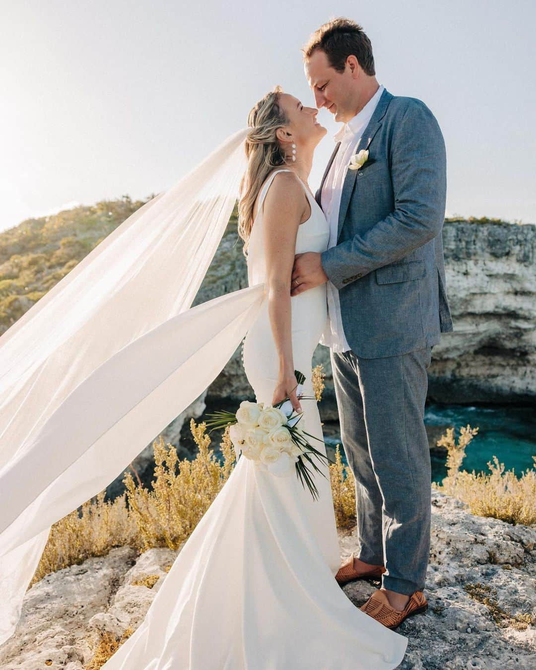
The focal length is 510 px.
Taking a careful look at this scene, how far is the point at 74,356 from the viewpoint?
7.89 feet

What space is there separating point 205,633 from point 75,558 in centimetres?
204

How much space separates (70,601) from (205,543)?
4.55ft

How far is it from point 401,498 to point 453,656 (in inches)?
26.8

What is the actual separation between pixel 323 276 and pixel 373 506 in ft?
4.39

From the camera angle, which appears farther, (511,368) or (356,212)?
(511,368)

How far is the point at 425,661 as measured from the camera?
2203 millimetres

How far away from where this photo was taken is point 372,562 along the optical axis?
2.88 metres

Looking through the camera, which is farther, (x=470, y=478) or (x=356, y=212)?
(x=470, y=478)

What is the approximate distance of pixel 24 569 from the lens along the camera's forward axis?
8.02 feet

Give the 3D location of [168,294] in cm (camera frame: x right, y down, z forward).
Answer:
(-52, -21, 269)

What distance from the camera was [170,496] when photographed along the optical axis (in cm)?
390

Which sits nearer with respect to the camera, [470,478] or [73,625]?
[73,625]

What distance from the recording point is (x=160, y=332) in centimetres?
217

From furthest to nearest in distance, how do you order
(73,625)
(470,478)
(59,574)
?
(470,478), (59,574), (73,625)

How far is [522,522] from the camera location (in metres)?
3.78

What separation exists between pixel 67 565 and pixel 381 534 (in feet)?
7.50

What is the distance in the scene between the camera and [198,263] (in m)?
2.77

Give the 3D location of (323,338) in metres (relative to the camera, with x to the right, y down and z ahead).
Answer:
(0.31, 0.02, 2.85)

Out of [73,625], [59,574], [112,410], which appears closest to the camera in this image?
[112,410]

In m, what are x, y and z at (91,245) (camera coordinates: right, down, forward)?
(-6.36, -3.21, 18.56)

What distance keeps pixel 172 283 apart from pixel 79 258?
54.9 feet

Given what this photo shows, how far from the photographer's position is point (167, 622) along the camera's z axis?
7.39 ft
